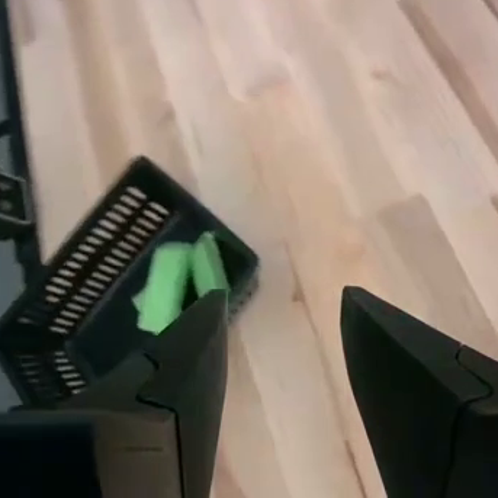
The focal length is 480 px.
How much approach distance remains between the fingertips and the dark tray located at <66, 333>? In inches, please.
About 7.4 in.
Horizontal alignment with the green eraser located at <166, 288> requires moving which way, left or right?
Pretty sure it's left.
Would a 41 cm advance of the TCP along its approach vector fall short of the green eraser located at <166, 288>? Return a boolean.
false
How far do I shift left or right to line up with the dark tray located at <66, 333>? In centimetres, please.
It's 14.0 cm left.
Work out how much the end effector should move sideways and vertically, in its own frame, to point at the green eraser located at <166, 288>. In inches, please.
Move 2.5 in left and 3.2 in down.
